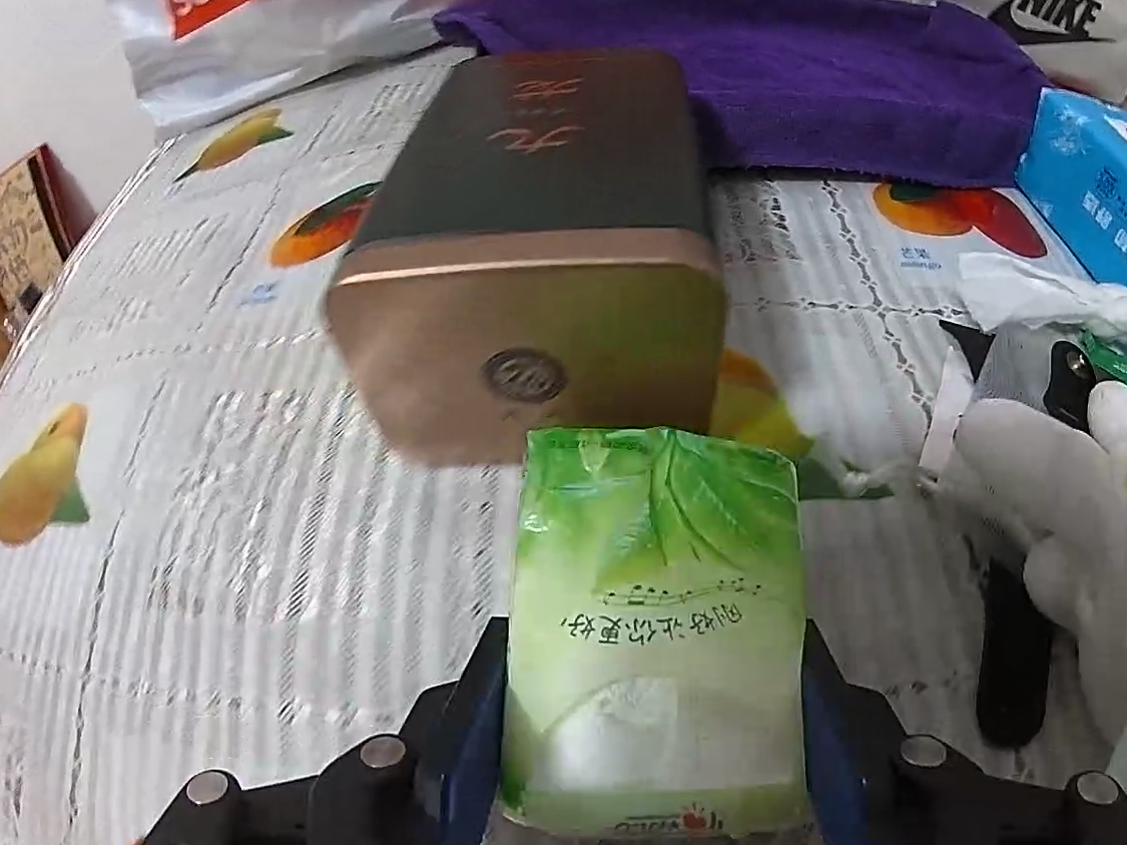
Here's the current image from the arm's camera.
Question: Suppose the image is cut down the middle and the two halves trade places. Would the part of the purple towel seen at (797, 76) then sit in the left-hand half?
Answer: yes

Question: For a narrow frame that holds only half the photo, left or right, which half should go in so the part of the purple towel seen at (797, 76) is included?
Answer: right

